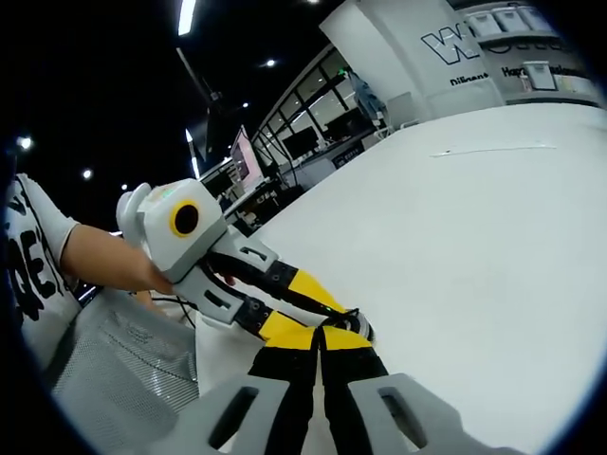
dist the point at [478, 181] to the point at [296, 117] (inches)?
177.9 in
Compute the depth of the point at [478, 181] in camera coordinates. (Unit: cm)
19.9 cm
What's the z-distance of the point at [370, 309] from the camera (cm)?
15.7 cm
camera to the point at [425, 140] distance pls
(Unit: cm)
49.6 cm
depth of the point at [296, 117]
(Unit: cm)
392.6 cm
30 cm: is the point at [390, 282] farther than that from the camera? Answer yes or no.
no
